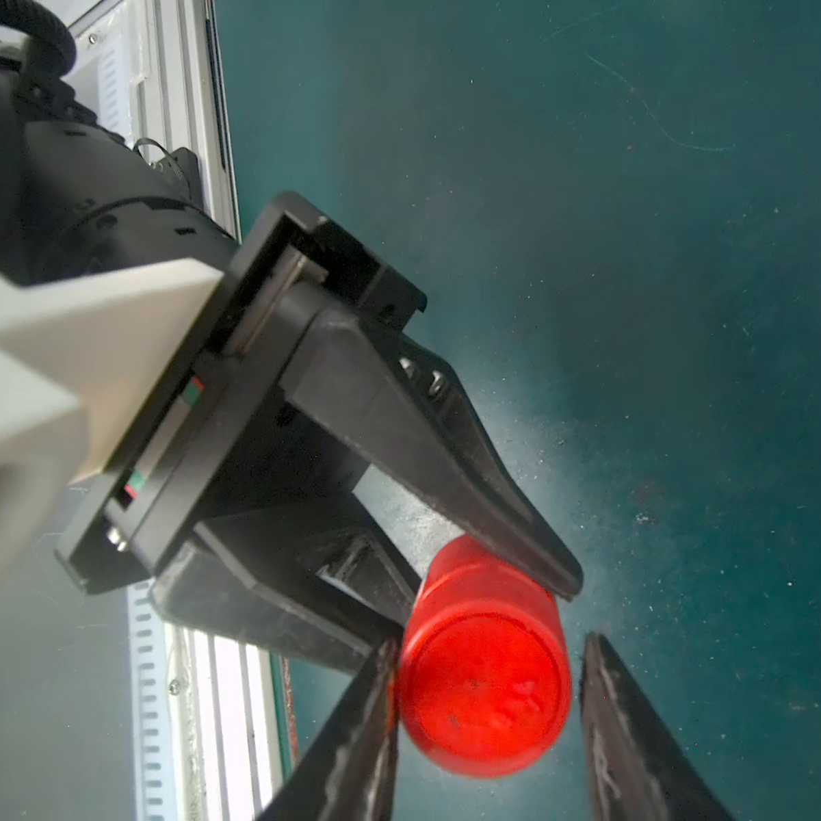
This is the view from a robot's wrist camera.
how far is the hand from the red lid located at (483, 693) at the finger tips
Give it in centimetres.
1.4 centimetres
